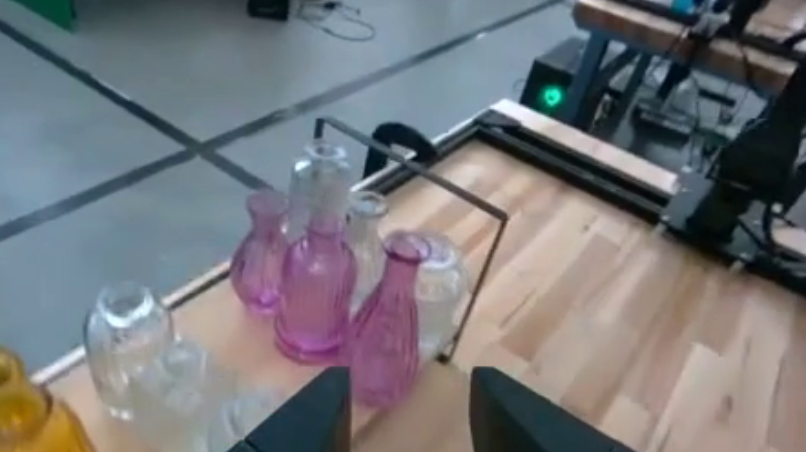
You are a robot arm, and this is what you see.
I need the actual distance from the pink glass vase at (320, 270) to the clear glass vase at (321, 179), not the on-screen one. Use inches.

3.7 inches

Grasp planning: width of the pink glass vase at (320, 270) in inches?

2.2 inches

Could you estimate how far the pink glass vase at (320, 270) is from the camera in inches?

17.9 inches

